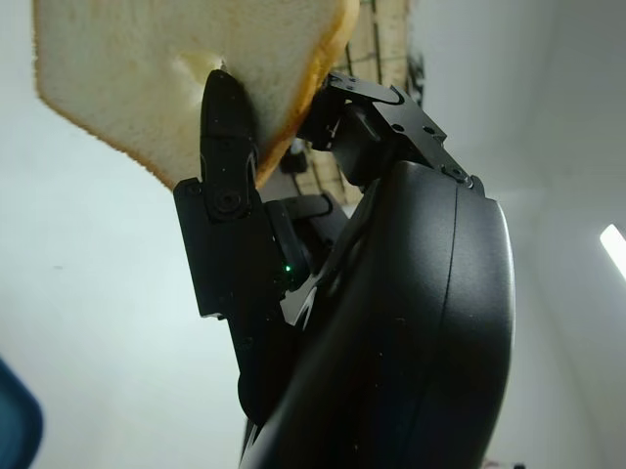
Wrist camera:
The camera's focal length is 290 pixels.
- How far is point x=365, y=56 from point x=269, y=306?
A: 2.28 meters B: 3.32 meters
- B
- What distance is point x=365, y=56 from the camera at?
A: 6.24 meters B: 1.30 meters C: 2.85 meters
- C
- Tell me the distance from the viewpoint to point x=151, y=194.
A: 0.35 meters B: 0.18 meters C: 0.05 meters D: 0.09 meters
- A
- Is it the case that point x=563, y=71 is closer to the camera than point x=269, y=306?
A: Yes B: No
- B
